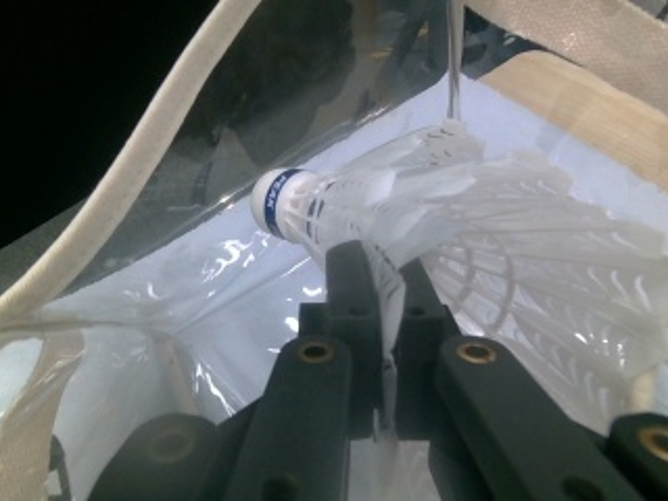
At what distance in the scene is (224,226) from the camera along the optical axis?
349 mm

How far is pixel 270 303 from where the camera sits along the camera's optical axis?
0.30 metres

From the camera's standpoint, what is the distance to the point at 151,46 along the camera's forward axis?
3.039 feet

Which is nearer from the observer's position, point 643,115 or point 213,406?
point 213,406

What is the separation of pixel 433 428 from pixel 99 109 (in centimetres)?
109.8

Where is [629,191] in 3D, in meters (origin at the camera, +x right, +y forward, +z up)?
(0.200, 0.308, 0.040)

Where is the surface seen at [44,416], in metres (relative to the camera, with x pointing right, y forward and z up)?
(-0.096, 0.149, -0.055)

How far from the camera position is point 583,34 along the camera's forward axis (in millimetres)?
164

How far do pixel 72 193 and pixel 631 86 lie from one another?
1.23m

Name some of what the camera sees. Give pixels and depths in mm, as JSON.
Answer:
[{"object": "bag", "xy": [201, 282], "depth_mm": 324}]

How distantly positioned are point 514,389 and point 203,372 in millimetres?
246

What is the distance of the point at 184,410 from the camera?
263 mm

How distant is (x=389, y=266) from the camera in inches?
4.15

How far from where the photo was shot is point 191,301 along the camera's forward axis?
31.5 centimetres

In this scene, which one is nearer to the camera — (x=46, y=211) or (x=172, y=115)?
(x=172, y=115)

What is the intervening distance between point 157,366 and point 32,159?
3.057 feet

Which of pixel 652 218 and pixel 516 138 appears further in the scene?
pixel 516 138

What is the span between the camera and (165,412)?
0.27 m
